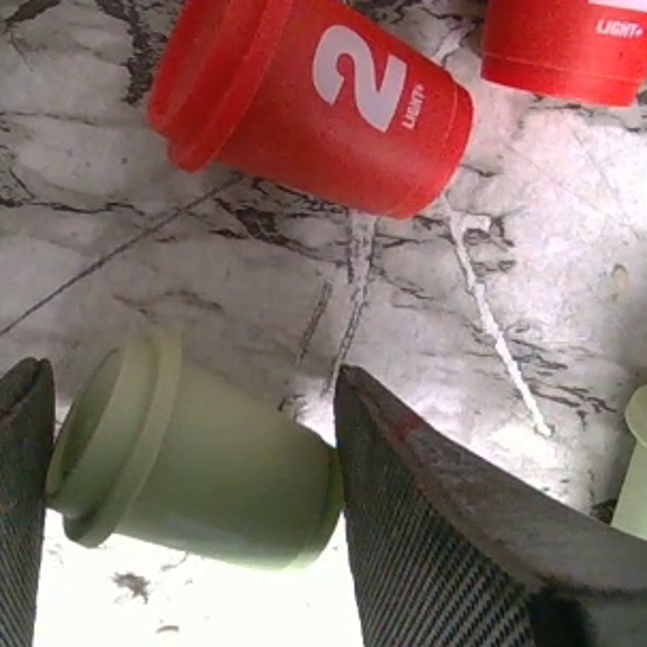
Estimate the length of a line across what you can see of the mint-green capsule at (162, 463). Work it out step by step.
True span ~ 4.6 cm
Edges: (76, 401), (303, 565)
Span in pixels = sqrt((303 - 76)**2 + (565 - 401)**2) = 280 px
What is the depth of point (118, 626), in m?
0.168
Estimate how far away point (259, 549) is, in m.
0.134
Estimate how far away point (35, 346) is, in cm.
15.5
